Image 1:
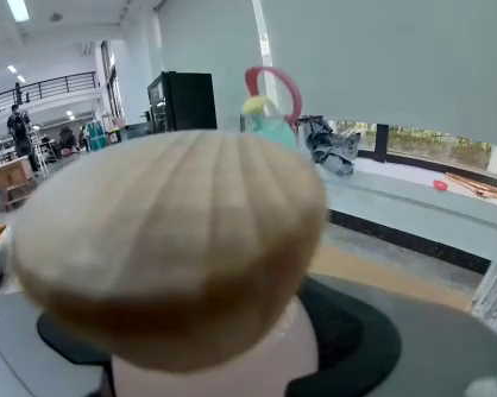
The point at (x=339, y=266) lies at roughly 31.7 centimeters from the camera.
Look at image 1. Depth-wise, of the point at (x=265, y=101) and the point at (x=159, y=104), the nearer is the point at (x=265, y=101).
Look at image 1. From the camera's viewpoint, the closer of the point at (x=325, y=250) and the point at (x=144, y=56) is the point at (x=325, y=250).
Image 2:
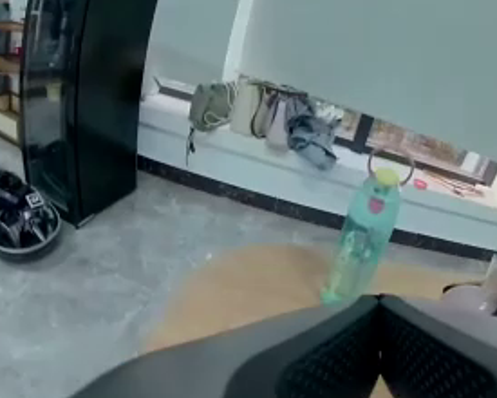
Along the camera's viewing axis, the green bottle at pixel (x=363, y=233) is 37.2 centimeters out.
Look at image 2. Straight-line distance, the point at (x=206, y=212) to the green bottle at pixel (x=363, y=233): 119.9 centimeters.
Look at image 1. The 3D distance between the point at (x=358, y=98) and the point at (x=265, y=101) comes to 117.4 centimeters.
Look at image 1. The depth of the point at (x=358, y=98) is 98.6 centimeters.
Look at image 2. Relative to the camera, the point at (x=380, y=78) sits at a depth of 122.3 centimeters.
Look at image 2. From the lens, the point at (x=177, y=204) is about 152.6 centimeters away.
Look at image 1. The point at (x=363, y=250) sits 99.6 centimeters from the camera.
